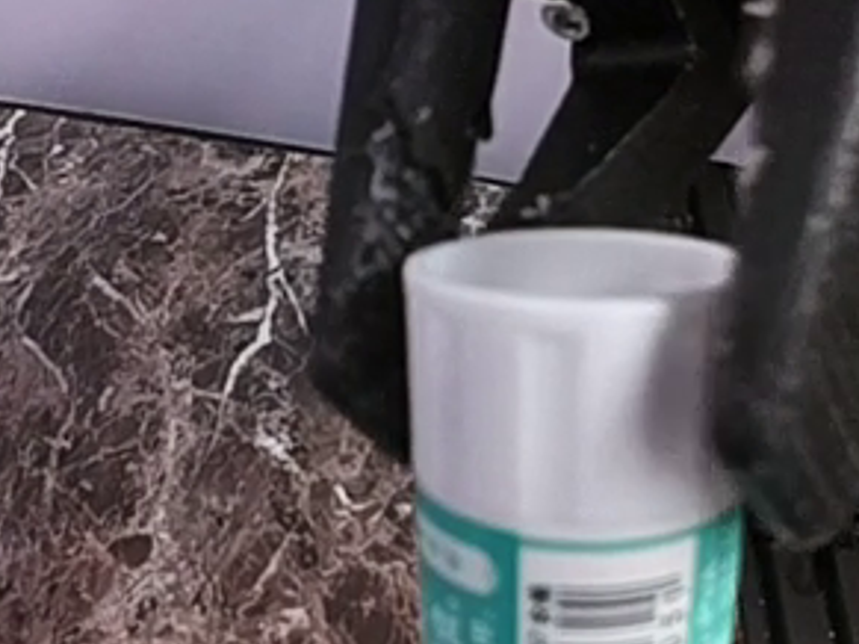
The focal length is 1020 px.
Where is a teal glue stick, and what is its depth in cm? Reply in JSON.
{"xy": [580, 512], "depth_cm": 5.9}
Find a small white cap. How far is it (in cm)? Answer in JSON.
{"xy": [559, 344], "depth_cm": 5.6}
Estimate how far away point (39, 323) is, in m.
0.430
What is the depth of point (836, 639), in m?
0.398
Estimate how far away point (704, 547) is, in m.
0.063
